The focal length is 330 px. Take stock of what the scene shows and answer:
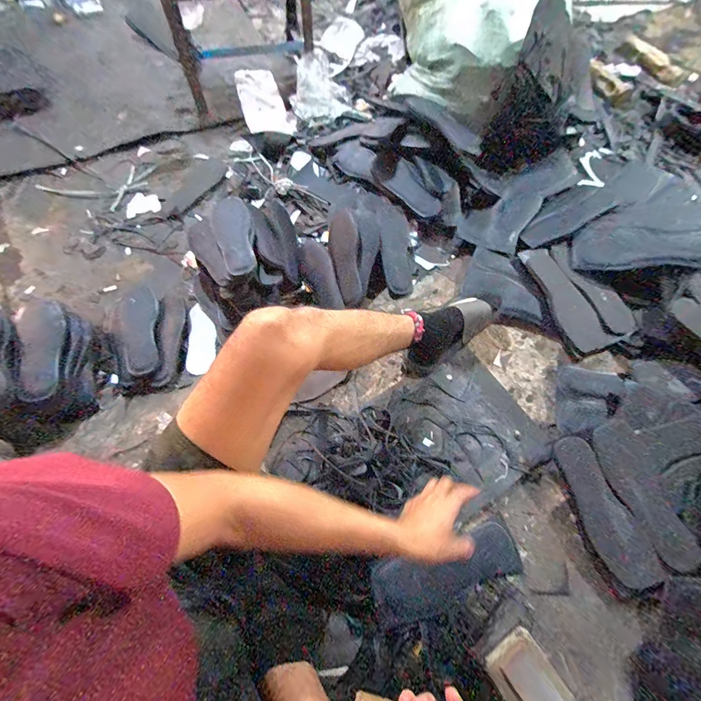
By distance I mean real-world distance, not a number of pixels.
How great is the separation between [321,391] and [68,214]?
93.8cm

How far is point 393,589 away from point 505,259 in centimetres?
76.5

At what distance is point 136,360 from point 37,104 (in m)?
1.085

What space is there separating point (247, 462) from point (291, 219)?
2.439 ft

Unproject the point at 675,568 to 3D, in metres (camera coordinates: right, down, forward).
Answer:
(0.541, 0.362, 0.543)

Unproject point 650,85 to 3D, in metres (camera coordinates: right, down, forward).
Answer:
(1.034, -0.913, 1.128)

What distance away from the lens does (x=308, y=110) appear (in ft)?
3.571

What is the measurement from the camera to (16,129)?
3.567 ft

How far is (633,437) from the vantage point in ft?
2.152

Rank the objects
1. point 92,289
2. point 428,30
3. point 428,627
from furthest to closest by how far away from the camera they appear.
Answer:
point 428,30 → point 92,289 → point 428,627

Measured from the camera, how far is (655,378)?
2.353ft

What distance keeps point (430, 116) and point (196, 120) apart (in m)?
0.810

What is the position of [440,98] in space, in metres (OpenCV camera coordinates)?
(0.264, -0.743, 0.965)

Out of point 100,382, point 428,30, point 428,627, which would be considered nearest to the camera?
point 428,627

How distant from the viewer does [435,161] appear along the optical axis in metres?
0.903

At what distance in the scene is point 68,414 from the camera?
720 mm

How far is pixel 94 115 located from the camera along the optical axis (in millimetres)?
1149

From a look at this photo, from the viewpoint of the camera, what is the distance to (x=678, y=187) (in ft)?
2.678

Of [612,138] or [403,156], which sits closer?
[403,156]

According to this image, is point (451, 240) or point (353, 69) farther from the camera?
point (353, 69)

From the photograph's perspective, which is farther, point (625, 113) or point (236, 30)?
point (236, 30)

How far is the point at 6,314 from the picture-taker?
0.690 metres

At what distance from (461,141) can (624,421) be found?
31.39 inches
